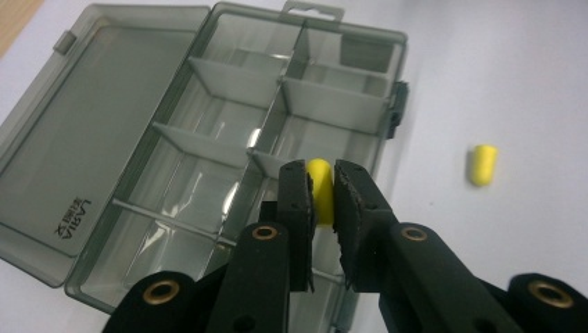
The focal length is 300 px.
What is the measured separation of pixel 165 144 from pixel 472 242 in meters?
0.195

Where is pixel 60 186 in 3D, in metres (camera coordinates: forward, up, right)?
(0.205, -0.014, -0.160)

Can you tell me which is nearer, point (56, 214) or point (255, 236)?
point (255, 236)

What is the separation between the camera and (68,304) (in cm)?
18.1

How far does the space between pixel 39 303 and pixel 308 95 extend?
20.8cm

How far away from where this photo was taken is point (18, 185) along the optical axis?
0.685ft

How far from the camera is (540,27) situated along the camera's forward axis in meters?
0.220

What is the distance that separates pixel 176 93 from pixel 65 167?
4.03 inches

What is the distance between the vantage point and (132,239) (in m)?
0.188

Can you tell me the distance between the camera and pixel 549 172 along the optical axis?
182 mm

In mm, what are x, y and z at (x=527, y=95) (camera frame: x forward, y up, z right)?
(202, 48, 159)

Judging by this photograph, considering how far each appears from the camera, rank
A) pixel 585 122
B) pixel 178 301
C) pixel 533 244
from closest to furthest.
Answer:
pixel 178 301
pixel 533 244
pixel 585 122

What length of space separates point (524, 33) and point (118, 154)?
0.307 meters

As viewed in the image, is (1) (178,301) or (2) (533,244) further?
(2) (533,244)

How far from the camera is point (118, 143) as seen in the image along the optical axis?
21.3 centimetres

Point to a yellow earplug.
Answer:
(319, 194)

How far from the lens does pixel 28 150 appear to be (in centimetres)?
21.8

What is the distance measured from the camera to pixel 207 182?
0.650 feet
